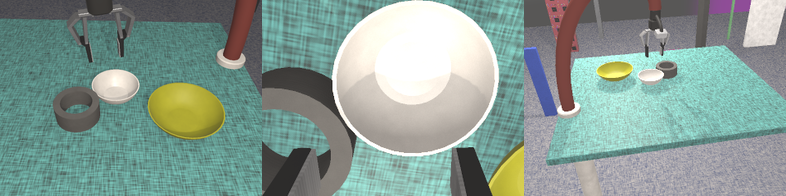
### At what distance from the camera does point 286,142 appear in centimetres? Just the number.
29.2

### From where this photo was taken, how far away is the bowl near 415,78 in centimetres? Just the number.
26.3

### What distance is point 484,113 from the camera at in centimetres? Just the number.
23.5

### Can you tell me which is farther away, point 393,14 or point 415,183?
point 415,183

